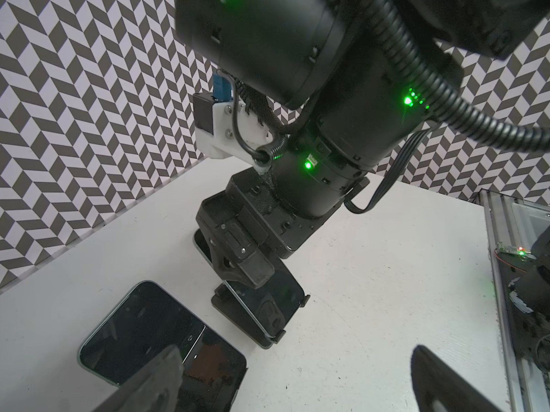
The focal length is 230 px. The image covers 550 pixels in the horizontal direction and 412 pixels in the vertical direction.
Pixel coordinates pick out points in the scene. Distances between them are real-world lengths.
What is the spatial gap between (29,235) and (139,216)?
0.158m

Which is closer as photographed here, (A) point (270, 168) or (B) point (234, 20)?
(B) point (234, 20)

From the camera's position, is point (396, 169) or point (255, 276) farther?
point (255, 276)

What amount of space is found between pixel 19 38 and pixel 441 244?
2.406 ft

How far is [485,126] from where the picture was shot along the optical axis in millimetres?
87

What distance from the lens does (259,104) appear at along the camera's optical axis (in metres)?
0.149

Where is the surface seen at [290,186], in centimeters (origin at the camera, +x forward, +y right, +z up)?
(15.7, 1.2, 1.1)

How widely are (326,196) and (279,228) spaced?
3.8 cm

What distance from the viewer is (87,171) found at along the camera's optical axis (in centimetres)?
46.8

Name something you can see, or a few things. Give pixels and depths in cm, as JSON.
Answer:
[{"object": "black phone stand", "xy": [240, 322], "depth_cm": 32.5}]

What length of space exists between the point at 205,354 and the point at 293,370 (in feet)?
0.400

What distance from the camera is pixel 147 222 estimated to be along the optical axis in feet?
1.581

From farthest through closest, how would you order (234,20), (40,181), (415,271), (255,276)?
(40,181)
(415,271)
(255,276)
(234,20)

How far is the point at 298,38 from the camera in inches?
3.75

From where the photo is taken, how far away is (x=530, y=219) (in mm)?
457

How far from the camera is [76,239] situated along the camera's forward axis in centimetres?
47.6

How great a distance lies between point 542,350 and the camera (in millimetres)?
267

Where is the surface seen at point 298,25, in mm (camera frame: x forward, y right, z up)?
(93, 10, 65)
